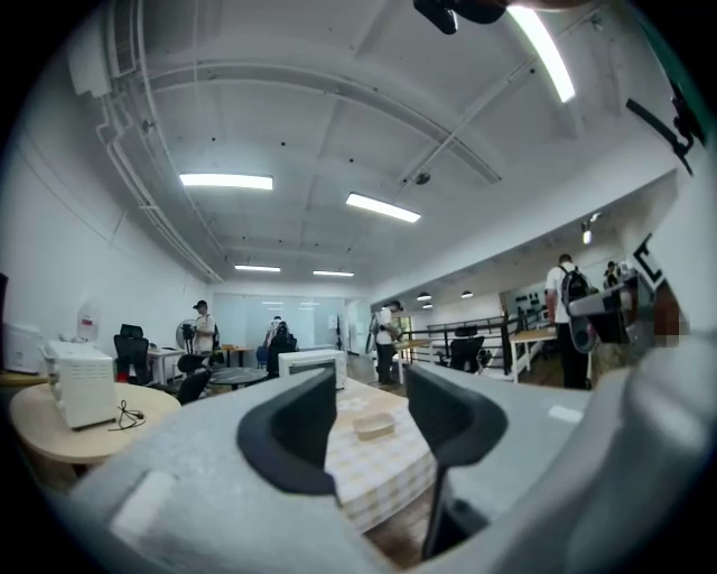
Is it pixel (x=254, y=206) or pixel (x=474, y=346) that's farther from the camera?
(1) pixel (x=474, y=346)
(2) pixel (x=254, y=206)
2
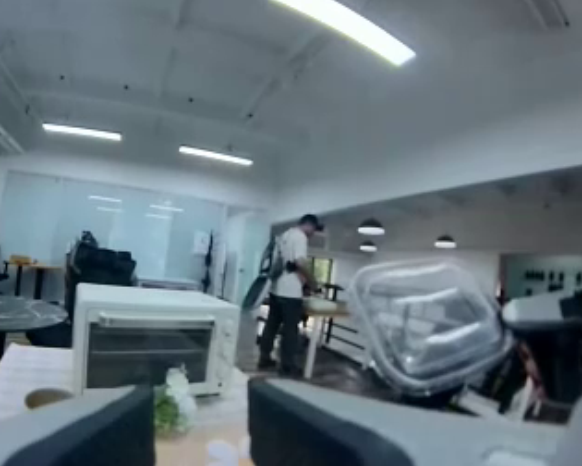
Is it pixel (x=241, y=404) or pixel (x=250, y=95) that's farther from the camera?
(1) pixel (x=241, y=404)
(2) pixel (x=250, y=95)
2
